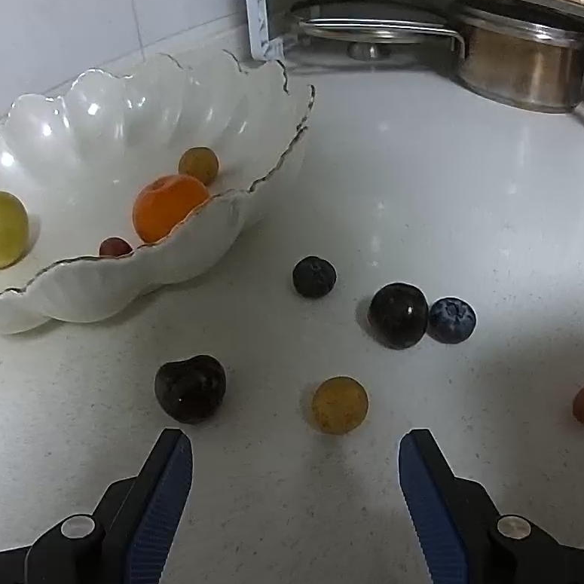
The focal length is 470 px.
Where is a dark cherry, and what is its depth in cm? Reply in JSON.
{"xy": [191, 389], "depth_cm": 17.9}
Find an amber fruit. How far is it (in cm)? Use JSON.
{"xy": [340, 405], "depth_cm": 17.6}
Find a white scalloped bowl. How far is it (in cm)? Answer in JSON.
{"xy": [90, 298], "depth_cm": 18.0}
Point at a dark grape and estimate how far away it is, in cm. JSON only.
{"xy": [398, 316], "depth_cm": 20.0}
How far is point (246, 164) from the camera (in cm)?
29.1
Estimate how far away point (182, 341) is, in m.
0.222
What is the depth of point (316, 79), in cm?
45.7
